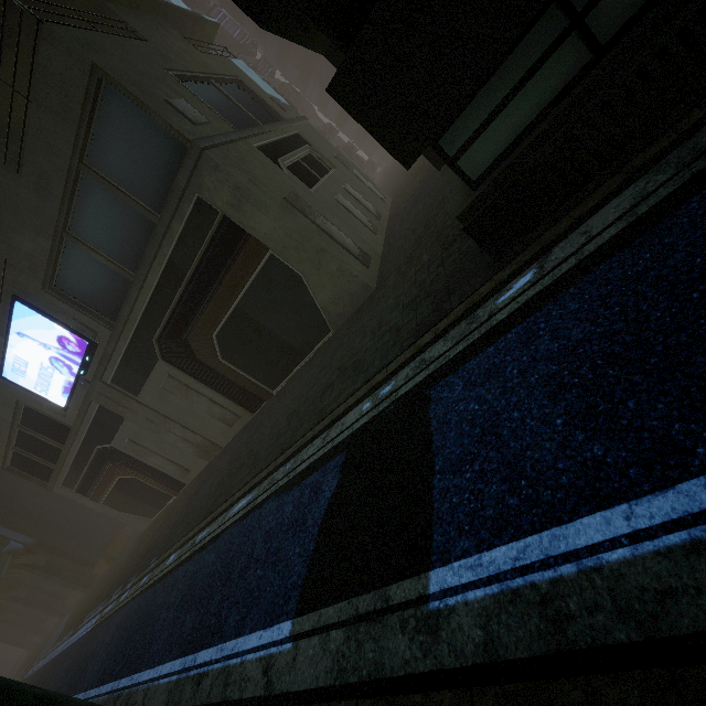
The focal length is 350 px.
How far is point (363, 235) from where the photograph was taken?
532 inches

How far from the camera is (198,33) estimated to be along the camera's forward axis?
16.4m

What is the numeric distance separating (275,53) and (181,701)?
177ft

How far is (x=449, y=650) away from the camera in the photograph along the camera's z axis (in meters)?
2.75

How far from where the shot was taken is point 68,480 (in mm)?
21156

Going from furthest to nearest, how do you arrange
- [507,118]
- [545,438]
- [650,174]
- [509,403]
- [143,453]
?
[143,453], [507,118], [650,174], [509,403], [545,438]

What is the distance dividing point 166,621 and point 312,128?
2118cm

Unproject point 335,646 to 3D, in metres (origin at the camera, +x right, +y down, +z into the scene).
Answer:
(-0.18, 3.08, 3.70)

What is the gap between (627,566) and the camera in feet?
7.07

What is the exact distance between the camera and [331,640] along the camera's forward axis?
3803 mm

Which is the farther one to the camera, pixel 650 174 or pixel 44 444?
pixel 44 444

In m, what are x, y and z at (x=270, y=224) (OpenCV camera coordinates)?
(-2.40, -3.75, 10.30)

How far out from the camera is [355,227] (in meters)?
13.5

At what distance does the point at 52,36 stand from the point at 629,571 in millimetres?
13889

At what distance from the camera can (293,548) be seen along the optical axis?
18.5ft

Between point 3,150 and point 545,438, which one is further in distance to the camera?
point 3,150

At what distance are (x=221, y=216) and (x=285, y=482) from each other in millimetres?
7730

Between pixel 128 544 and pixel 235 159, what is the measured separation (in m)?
28.9

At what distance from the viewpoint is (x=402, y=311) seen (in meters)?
7.91

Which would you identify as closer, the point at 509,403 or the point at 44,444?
the point at 509,403

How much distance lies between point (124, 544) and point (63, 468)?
11.5 m

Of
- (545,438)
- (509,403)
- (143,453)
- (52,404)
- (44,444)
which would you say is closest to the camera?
(545,438)

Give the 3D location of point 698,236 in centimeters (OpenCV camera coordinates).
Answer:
(302, -101, 308)
